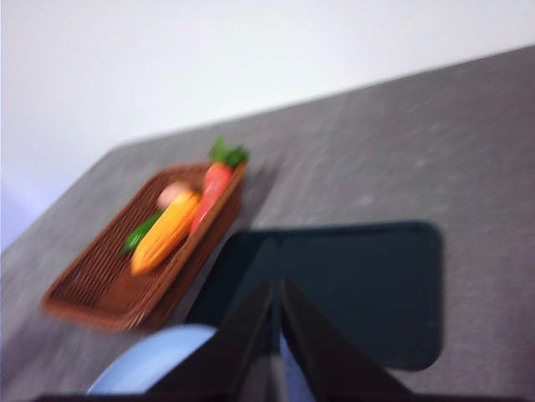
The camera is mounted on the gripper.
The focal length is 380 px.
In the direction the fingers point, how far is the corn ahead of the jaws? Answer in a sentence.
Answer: Looking down the gripper's axis, the fingertips are behind the corn by 35.9 centimeters.
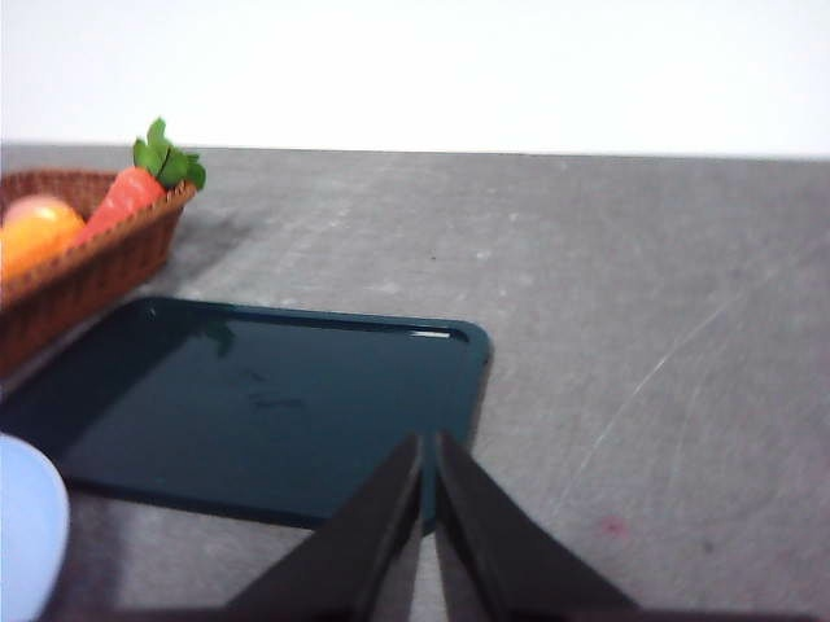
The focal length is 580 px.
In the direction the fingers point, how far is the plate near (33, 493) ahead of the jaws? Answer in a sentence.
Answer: Looking down the gripper's axis, the fingertips are behind the plate near (33, 493) by 11.5 centimeters.
